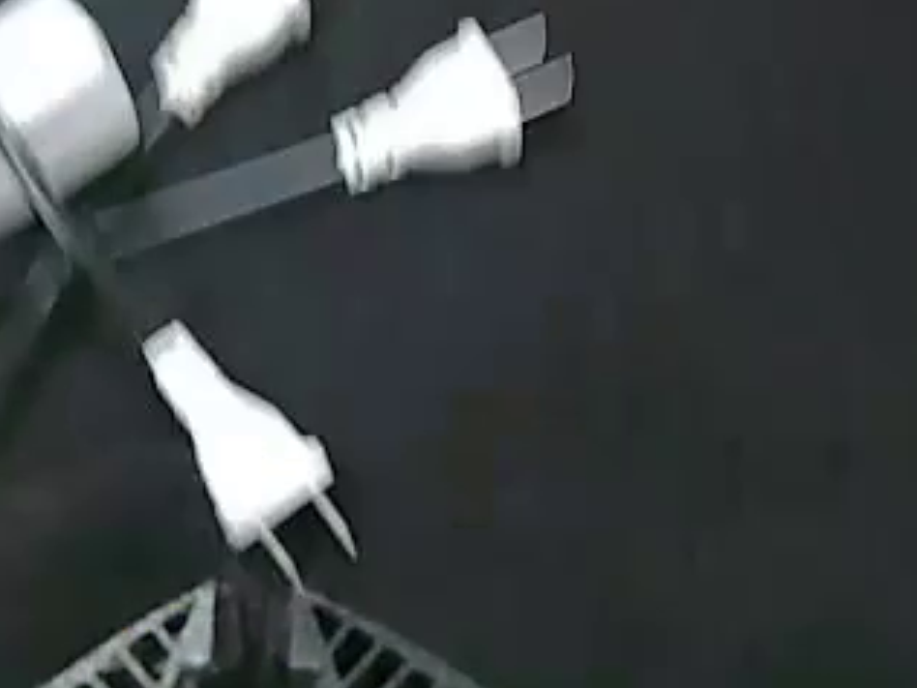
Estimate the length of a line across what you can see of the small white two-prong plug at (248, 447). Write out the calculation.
Physical size ≈ 2.1 cm
Edges: (197, 471), (295, 426)
Size in pixels = √((295 − 197)² + (471 − 426)²) = 108 px
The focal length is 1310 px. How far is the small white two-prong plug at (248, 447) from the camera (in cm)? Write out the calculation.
Distance = focal length × physical size / size in pixels = 1310 × 2.1 / 108 = 25.5 cm
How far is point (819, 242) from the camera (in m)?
0.276
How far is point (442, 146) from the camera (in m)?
0.286
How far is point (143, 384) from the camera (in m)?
0.270
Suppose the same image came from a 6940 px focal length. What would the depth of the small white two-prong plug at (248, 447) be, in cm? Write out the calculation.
Distance = focal length × physical size / size in pixels = 6940 × 2.1 / 108 = 134.9 cm
